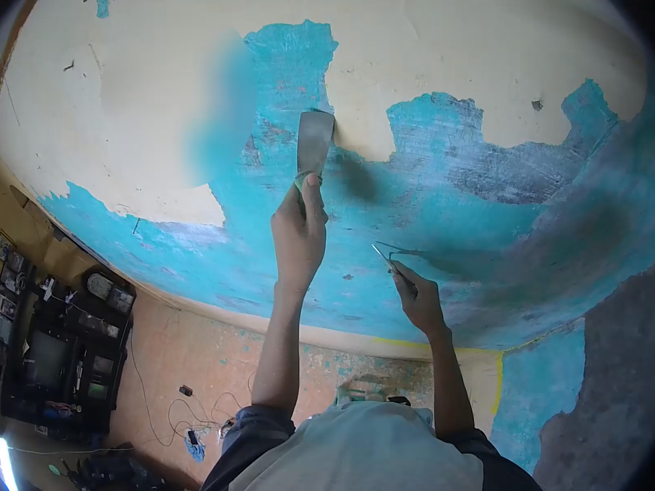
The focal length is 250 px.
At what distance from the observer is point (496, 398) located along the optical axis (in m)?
1.090

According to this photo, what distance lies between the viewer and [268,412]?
315mm

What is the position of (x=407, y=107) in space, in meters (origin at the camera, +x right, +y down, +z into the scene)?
(0.091, -0.154, 0.241)

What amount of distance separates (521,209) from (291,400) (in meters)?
0.487

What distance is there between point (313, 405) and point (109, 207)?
75.34 inches

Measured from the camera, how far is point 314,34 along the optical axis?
7.27 inches

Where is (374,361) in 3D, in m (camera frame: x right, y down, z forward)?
(0.406, 0.962, 1.929)

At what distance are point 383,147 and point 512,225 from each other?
27.2 cm

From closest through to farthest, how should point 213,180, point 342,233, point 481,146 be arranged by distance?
point 481,146 → point 213,180 → point 342,233

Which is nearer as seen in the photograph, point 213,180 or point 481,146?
point 481,146

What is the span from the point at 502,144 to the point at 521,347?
1346mm

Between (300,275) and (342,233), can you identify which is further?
(342,233)

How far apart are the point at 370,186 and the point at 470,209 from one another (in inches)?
6.57

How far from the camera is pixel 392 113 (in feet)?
0.830

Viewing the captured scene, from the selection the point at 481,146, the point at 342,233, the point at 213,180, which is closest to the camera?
the point at 481,146

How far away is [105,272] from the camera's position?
6.715 feet

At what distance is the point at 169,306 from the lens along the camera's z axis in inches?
88.96

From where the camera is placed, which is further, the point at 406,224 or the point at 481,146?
the point at 406,224

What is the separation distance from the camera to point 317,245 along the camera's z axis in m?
0.297

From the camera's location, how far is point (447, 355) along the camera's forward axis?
41.1 centimetres

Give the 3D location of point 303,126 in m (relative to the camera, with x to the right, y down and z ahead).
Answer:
(-0.027, -0.139, 0.271)

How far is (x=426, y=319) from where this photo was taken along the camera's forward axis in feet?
1.376

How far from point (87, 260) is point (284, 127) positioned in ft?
9.364
